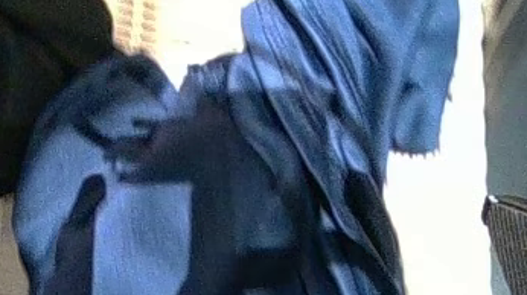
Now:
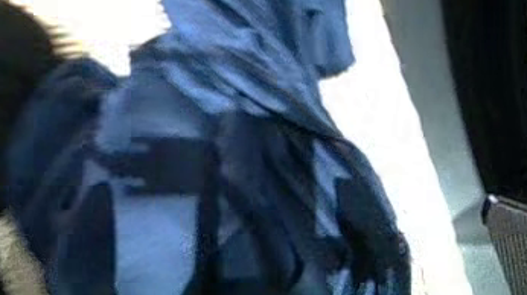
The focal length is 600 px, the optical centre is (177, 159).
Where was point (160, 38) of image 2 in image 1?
[228, 58]
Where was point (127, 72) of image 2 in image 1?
[183, 83]
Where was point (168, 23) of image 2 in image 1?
[242, 44]
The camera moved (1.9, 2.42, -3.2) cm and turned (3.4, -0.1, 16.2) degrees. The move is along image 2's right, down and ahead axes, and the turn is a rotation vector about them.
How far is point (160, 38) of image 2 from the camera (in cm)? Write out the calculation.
Same point in image 1: (228, 58)
Lens distortion: small
Without the rotation = (228, 58) rotated by (-3.4, 0.1, -16.2) degrees = (204, 84)
Shift in y = 84 - 38 = 46 px
Pixels from centre = 84 - 159 = -75 px
Depth = (focal length × move down - pixels from centre × move ahead) / shift = (600 × 2.42 - (-75) × (-3.2)) / 46 = (1452 - 240) / 46 = 1212 / 46 = 26.3 cm
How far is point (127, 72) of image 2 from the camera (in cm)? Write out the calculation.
Same point in image 1: (183, 83)
Lens distortion: small
Without the rotation = (183, 83) rotated by (-3.4, 0.1, -16.2) degrees = (168, 120)
Shift in y = 120 - 72 = 48 px
Pixels from centre = 120 - 159 = -39 px
Depth = (focal length × move down - pixels from centre × move ahead) / shift = (600 × 2.42 - (-39) × (-3.2)) / 48 = (1452 - 124.8) / 48 = 1327.2 / 48 = 27.7 cm
